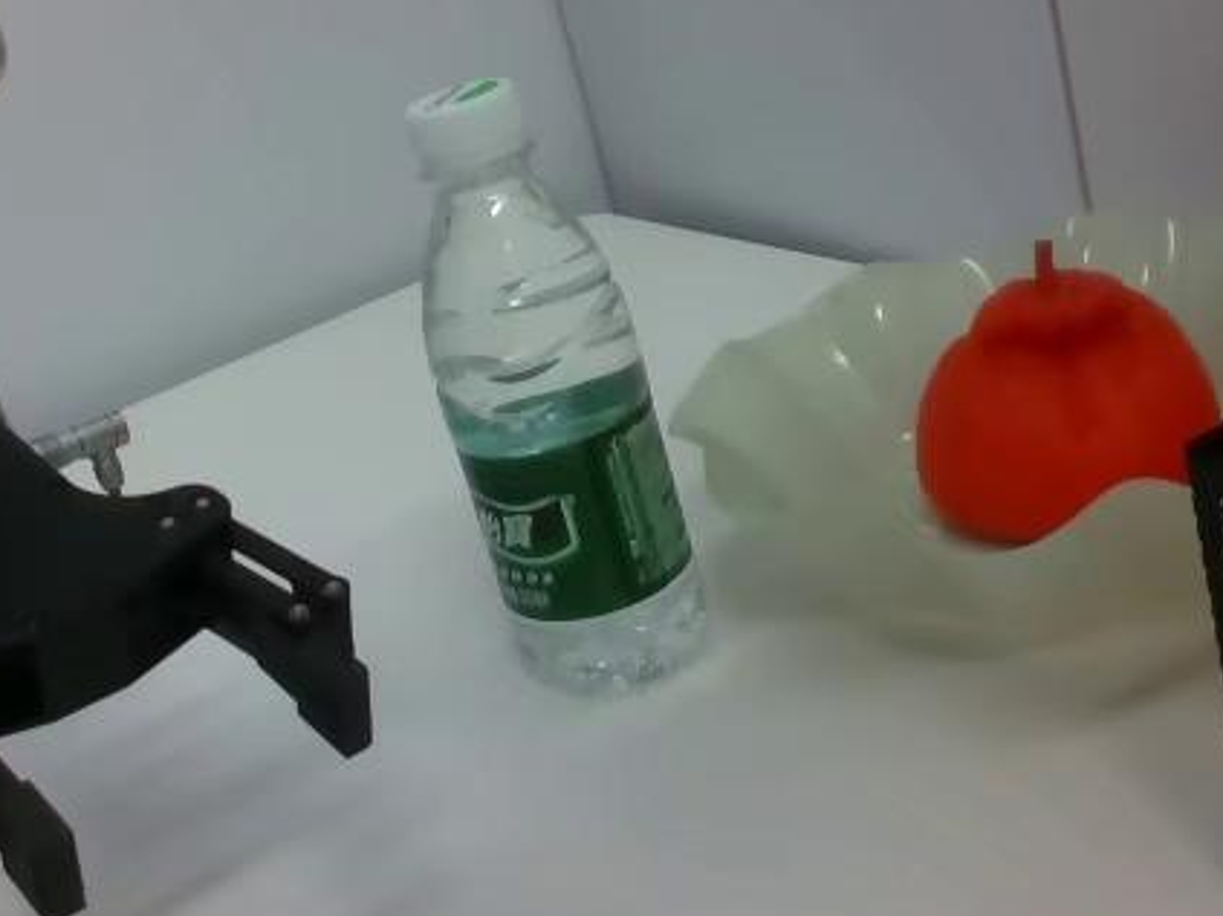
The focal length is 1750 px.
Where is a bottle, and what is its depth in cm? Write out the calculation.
Pixel: (562, 446)
Edges: (462, 86), (623, 686)
Size in the image = sqrt((623 - 462)**2 + (686 - 86)**2) = 621 px
True size ~ 18.1 cm
Distance from the camera = focal length * true size / size in the image = 1750 * 18.1 / 621 = 51.0 cm
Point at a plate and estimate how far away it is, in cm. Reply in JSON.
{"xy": [822, 414], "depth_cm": 58.6}
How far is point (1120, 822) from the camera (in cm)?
40.5
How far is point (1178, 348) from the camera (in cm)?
50.9
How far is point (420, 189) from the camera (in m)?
0.982
